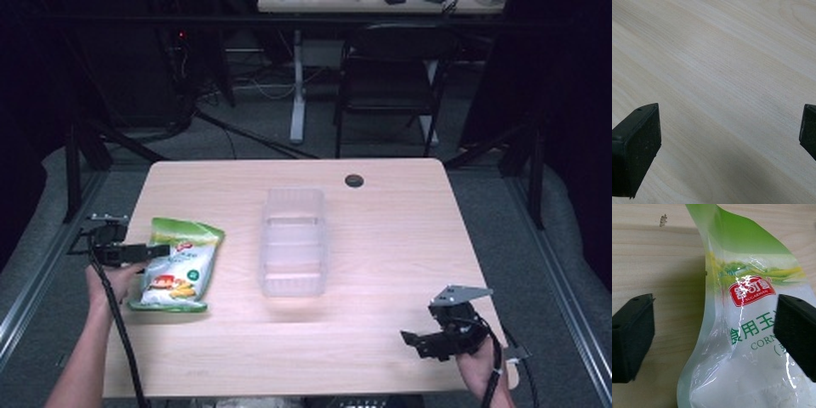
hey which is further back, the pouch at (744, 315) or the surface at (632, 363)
The pouch at (744, 315)
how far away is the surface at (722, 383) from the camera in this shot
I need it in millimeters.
105 mm
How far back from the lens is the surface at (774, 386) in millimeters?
105 mm
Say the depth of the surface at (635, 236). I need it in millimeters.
146 mm
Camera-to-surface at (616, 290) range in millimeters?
126 mm
